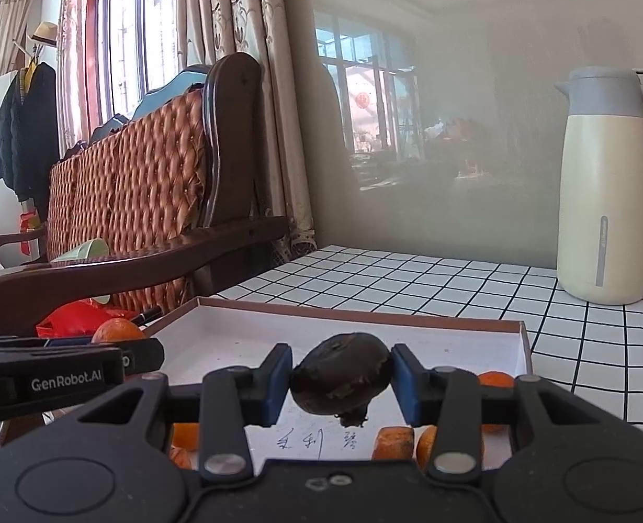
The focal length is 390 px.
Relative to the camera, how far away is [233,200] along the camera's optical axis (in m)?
0.715

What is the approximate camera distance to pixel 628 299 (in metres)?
0.344

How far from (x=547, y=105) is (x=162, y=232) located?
0.729m

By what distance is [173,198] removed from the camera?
2.405ft

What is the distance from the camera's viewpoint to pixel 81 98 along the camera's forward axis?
1.588 metres

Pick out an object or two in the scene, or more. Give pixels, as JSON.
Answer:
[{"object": "box", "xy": [368, 325]}]

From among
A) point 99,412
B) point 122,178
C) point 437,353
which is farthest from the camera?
point 122,178

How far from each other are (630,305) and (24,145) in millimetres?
2547

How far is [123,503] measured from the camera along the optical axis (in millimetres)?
44

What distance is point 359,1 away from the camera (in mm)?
598

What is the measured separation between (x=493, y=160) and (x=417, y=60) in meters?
0.208

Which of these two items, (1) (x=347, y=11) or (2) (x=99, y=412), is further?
(1) (x=347, y=11)

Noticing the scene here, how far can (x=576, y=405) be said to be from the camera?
6.8 cm

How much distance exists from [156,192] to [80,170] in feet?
2.554

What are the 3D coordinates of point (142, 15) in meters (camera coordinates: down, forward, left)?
(-1.017, 1.270, 0.762)

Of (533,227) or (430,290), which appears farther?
(533,227)

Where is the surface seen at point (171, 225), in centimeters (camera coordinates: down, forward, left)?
(-7.1, 73.4, 29.7)

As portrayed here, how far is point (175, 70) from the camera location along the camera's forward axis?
2.971 feet
